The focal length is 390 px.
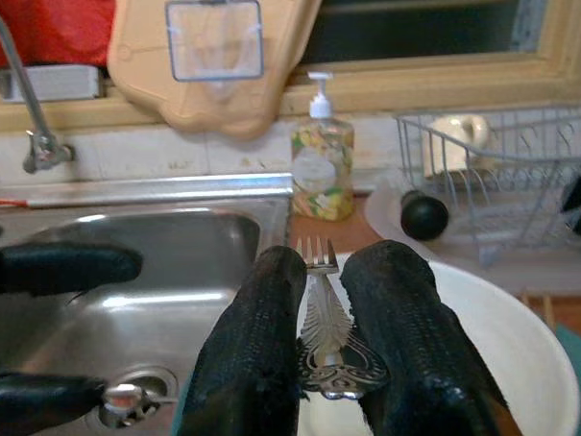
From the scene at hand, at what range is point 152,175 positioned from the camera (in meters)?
0.65

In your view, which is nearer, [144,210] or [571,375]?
[571,375]

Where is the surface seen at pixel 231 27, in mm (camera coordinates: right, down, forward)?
(-80, -259, 522)

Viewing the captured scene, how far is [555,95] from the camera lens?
56.5 centimetres

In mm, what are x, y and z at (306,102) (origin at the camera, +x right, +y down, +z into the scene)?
(24, -178, 593)

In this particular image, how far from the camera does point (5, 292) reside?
18.8 cm

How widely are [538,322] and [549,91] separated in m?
0.52

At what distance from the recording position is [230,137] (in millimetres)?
612

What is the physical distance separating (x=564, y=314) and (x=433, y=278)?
0.947ft

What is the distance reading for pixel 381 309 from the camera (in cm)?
7.1

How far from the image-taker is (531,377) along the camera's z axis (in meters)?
0.17

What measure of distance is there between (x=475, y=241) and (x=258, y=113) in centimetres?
36.1

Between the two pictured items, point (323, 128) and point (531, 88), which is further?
point (531, 88)

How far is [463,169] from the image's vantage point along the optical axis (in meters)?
0.47

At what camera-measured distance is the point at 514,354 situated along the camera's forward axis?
0.602ft

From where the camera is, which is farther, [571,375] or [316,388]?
[571,375]

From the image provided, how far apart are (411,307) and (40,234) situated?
0.61 meters

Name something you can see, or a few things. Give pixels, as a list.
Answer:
- fork [324, 324]
